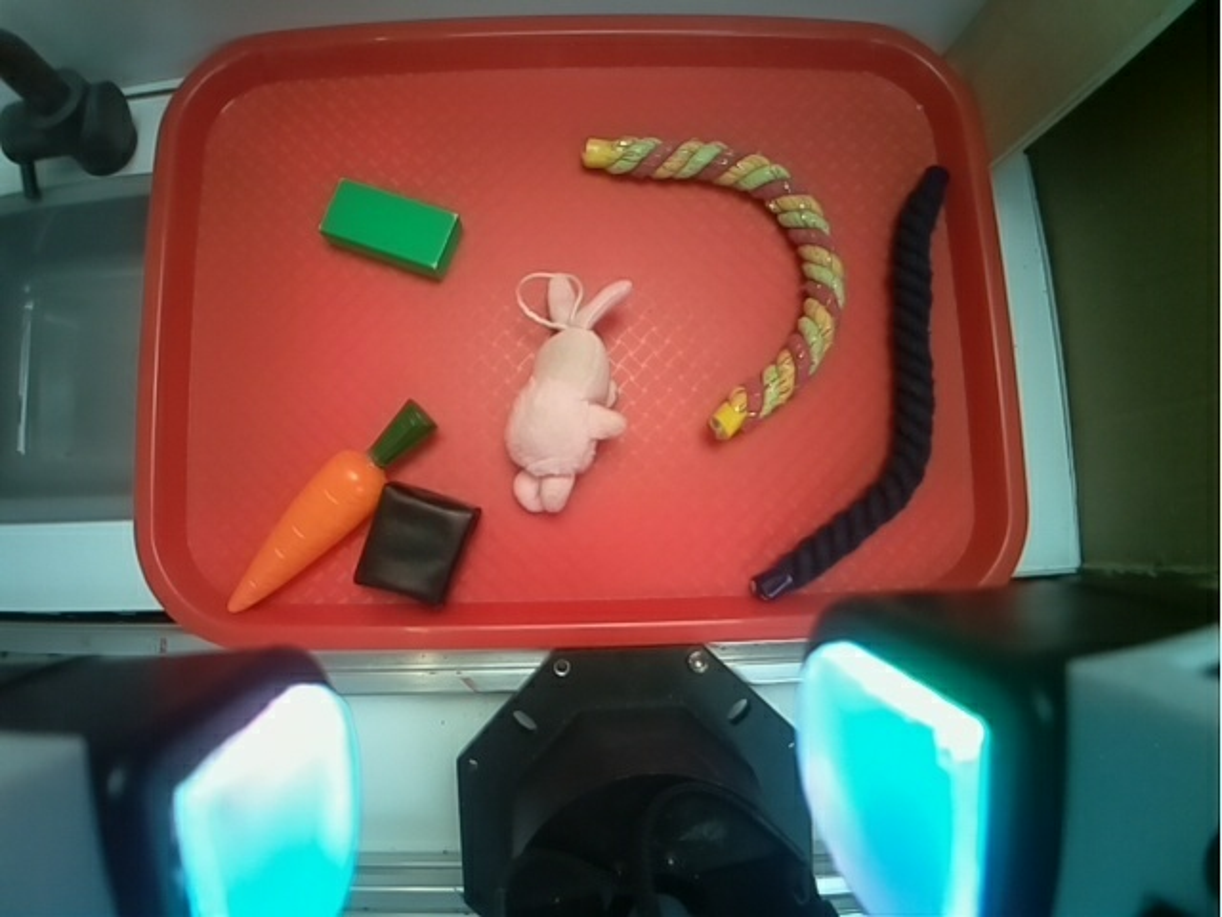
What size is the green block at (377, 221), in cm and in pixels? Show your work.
Physical span ≈ 6.3 cm
Edges: (329, 204), (454, 249)
Span in the image = sqrt((454 - 329)^2 + (249 - 204)^2) = 133 px
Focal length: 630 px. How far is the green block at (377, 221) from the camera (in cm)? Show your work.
Distance from the camera = focal length * physical span / span in the image = 630 * 6.3 / 133 = 29.8 cm
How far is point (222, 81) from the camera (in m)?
0.295
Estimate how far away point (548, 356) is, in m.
0.264
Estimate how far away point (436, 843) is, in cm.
27.4
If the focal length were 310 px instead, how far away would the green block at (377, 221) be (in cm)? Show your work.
Distance from the camera = focal length * physical span / span in the image = 310 * 6.3 / 133 = 14.7 cm
